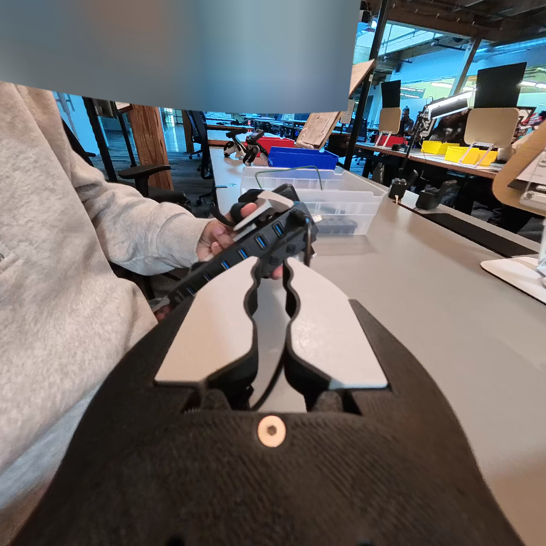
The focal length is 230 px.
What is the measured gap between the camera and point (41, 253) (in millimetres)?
193

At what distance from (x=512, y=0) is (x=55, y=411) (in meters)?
8.431

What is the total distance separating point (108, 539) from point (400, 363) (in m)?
0.075

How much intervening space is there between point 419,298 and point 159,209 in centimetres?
41.7

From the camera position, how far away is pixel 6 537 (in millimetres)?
139

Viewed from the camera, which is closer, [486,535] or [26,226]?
[486,535]

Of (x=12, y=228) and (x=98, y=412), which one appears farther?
(x=12, y=228)

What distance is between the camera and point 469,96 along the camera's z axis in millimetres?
1734

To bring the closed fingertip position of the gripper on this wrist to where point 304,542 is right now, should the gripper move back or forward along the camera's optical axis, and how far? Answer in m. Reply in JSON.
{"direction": "back", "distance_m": 0.109}

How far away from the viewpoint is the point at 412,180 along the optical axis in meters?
0.789

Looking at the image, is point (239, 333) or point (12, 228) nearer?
point (239, 333)

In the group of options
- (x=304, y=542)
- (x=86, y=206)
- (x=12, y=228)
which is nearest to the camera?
(x=304, y=542)

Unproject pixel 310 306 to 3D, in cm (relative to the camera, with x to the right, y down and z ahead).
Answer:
(1.5, 1.4, 9.2)

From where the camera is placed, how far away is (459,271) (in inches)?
16.96

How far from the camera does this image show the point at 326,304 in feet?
0.306

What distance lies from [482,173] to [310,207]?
1.859m

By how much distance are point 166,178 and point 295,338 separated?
203.4cm

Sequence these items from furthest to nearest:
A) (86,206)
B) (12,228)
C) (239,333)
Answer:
1. (86,206)
2. (12,228)
3. (239,333)

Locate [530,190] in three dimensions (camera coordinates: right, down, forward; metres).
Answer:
(0.408, -0.130, 0.362)

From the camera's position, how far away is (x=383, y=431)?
2.01 inches

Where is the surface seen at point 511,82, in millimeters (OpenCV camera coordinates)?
(1455, -1165, 1397)

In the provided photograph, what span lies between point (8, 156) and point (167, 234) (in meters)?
0.160

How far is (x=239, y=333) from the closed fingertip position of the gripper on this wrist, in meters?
0.073

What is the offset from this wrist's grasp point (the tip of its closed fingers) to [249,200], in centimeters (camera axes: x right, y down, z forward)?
(-2.8, -8.0, 13.0)

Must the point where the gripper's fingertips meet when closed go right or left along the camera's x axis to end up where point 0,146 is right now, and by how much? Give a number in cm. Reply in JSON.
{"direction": "left", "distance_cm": 21.2}

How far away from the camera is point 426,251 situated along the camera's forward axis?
493 mm

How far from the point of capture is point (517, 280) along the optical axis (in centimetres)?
41.0
